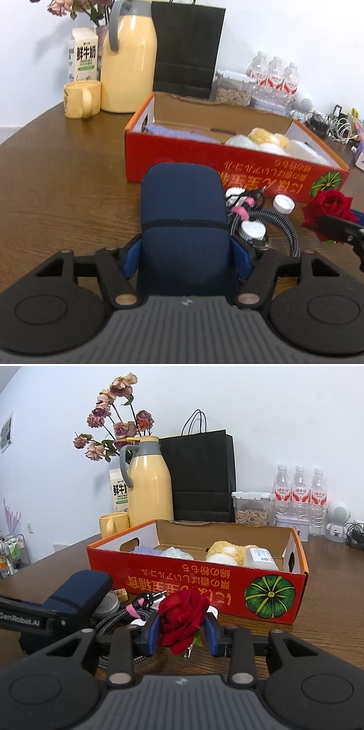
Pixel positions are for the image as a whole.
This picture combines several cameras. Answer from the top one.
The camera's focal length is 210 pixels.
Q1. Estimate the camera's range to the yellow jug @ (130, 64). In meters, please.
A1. Approximately 0.423 m.

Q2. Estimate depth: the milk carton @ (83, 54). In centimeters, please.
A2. 45.8 cm, roughly.

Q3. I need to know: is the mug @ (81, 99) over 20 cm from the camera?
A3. Yes

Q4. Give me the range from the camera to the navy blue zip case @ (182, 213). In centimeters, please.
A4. 14.0 cm from the camera.

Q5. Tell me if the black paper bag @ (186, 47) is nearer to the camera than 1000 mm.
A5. Yes

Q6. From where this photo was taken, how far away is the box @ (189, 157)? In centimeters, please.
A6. 23.8 cm from the camera.

